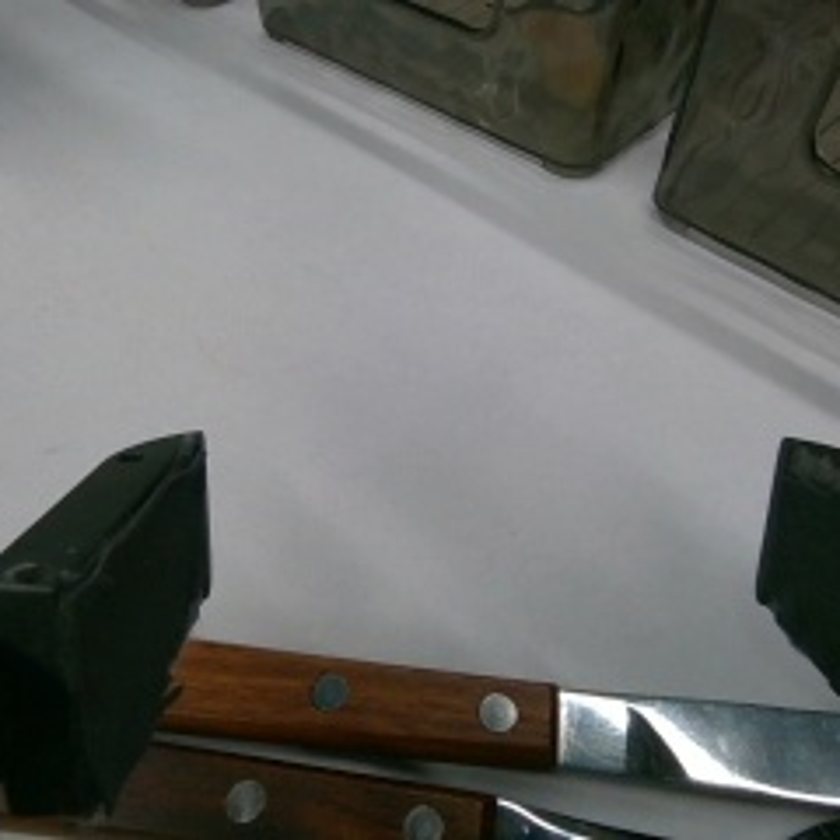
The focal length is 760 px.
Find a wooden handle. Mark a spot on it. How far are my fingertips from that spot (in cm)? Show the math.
Where the fingertips would meet: at (469, 464), depth ~ 11.2 cm
Wooden handle: at (264, 694), depth ~ 12.1 cm
Ahead = object depth - fingertip depth = 12.1 - 11.2 = 0.9 cm
Right of the fingertips ~ -3.2 cm
Down from the fingertips ~ 3.7 cm
Distance = sqrt(ahead**2 + right**2 + down**2) = sqrt(0.9**2 + (-3.2)**2 + 3.7**2) = 5.0 cm
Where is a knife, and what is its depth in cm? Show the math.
Pixel: (792, 757)
Edges: (540, 769), (550, 686)
Span in pixels = sqrt((550 - 540)**2 + (769 - 686)**2) = 84 px
True span ~ 1.3 cm
Depth = focal length * true span / span in pixels = 760 * 1.3 / 84 = 11.8 cm
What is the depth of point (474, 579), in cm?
14.3
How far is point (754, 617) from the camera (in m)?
0.14
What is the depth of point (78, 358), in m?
0.18
